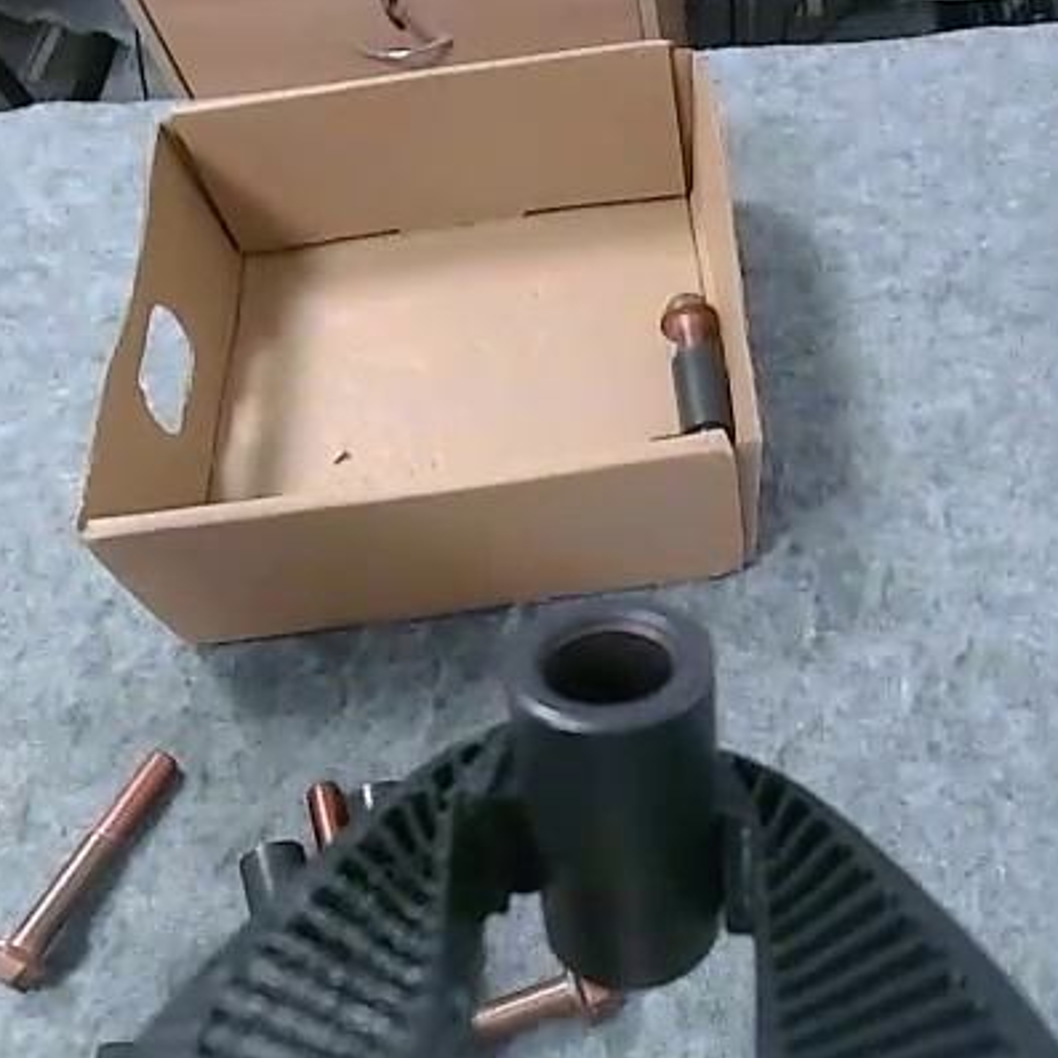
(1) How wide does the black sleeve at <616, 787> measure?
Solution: The estimated width of the black sleeve at <616, 787> is 0.8 inches.
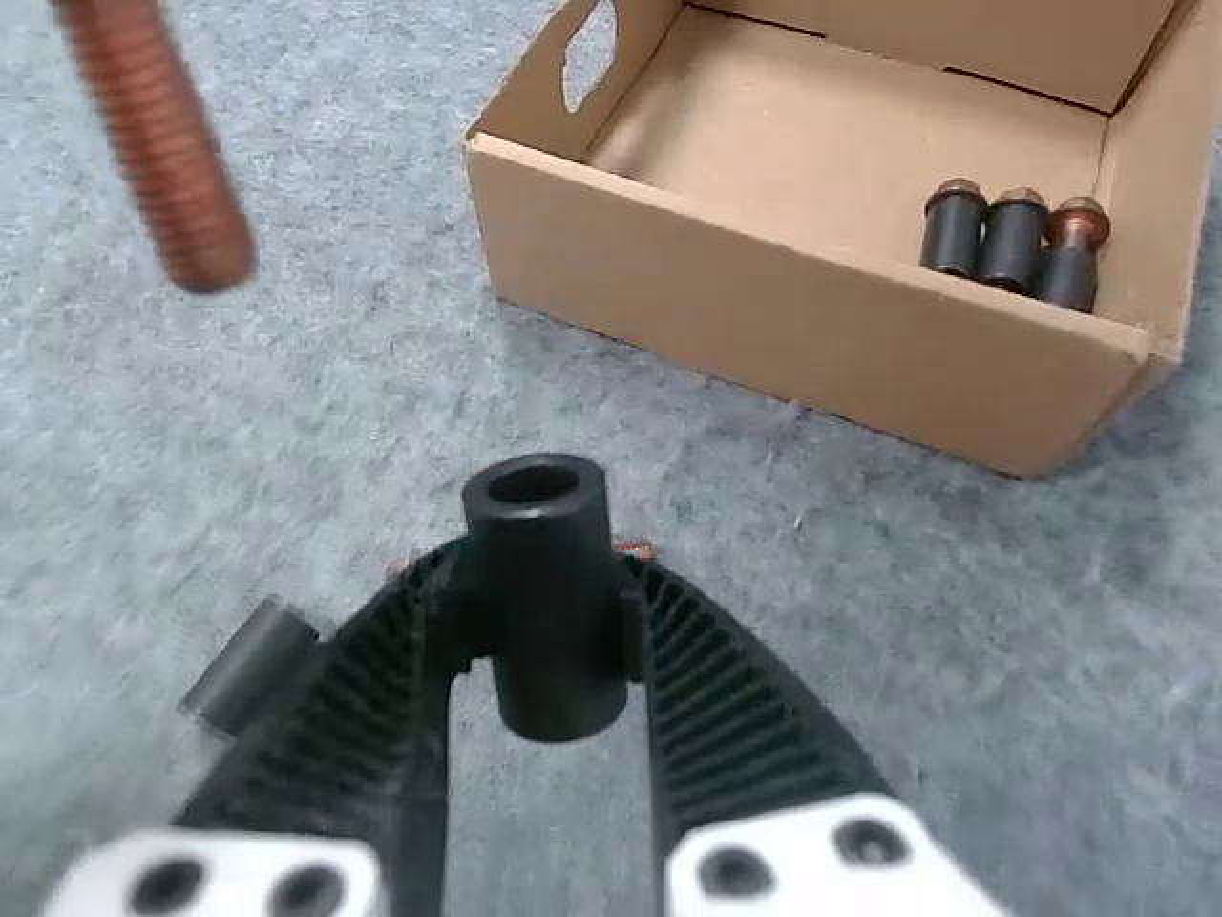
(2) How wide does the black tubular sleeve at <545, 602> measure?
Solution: The estimated width of the black tubular sleeve at <545, 602> is 0.9 inches.
